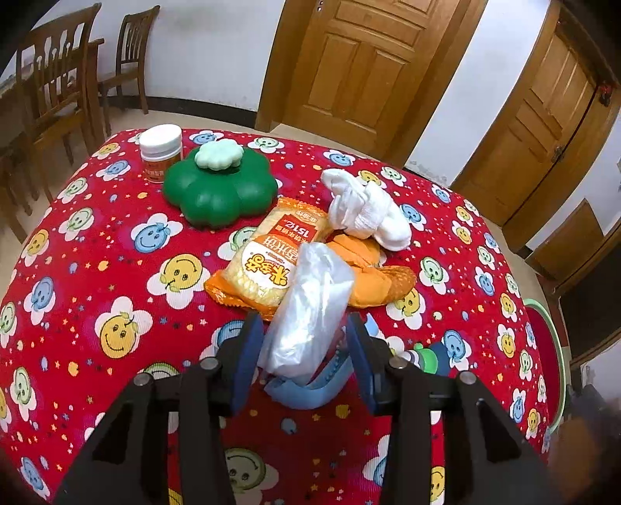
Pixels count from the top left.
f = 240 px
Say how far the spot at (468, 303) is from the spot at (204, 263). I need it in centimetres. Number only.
22.5
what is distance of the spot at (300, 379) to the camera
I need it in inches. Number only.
4.1
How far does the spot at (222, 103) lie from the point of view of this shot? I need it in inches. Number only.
50.1
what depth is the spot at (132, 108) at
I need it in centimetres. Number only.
128.9
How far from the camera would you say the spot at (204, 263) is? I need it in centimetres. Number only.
14.6
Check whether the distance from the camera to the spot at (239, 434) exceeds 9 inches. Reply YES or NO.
NO
